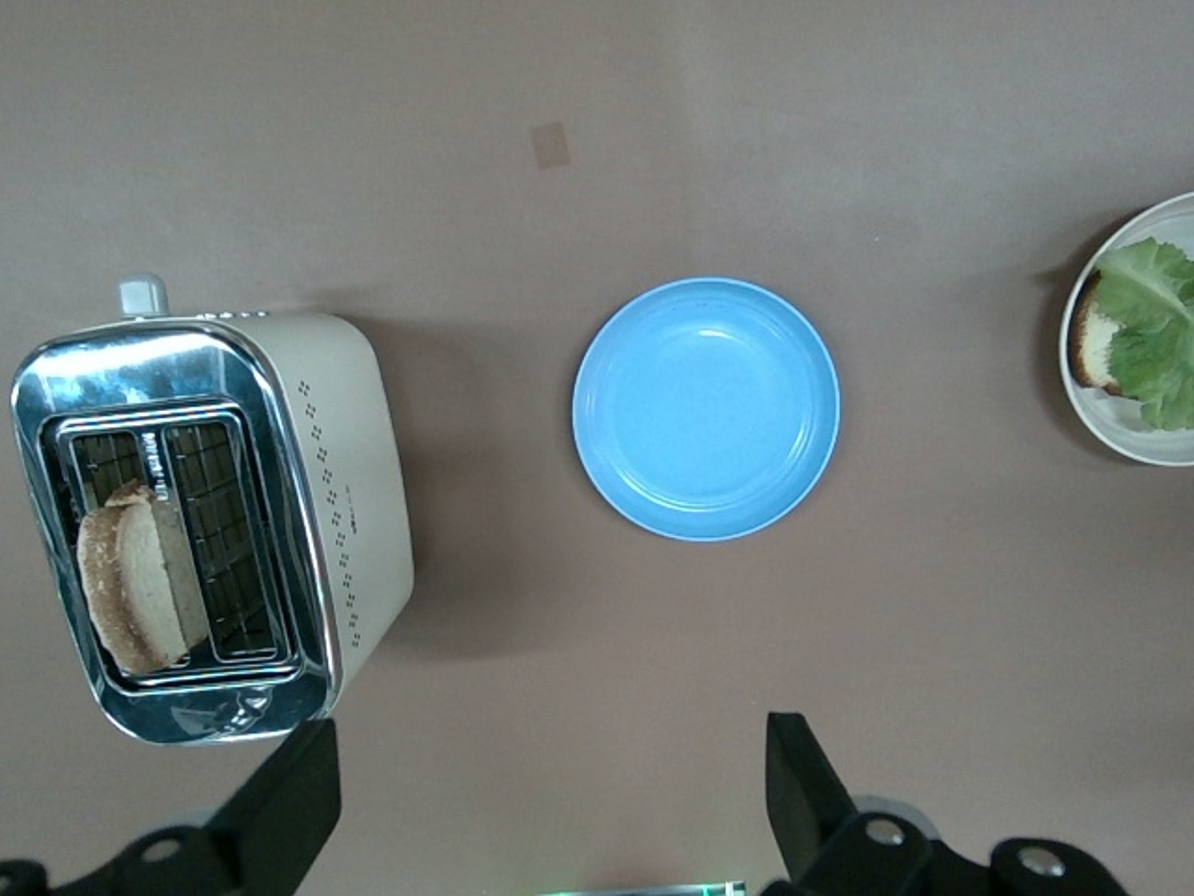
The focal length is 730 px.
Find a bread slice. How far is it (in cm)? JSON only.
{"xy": [142, 592], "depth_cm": 37.6}
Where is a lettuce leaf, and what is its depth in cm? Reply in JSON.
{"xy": [1146, 279], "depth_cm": 51.7}
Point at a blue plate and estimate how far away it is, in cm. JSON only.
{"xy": [706, 402], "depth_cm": 55.1}
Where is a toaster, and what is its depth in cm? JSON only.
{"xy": [250, 415], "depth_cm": 38.5}
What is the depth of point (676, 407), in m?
0.552
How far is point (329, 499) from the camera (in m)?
0.426
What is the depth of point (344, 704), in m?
0.623
